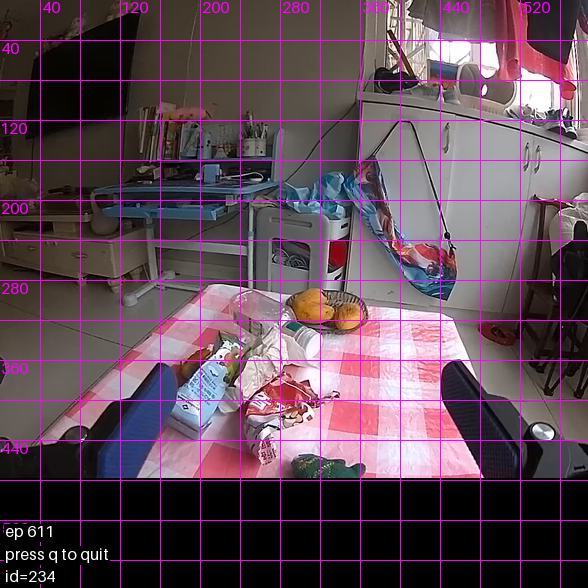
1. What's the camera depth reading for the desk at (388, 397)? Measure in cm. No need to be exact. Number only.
36
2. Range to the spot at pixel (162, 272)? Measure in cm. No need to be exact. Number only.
178
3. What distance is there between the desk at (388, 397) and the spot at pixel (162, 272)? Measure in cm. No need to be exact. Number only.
168
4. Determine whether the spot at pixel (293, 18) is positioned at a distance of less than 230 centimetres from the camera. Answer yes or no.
yes
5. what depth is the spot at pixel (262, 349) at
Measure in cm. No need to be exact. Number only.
34
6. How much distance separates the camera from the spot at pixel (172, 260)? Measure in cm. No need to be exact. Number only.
184
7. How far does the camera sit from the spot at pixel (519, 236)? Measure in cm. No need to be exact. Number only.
121
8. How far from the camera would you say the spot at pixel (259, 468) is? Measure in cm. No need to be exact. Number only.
25
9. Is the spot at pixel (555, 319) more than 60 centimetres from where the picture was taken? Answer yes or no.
yes
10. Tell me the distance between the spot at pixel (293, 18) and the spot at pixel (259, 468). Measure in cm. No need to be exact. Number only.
178
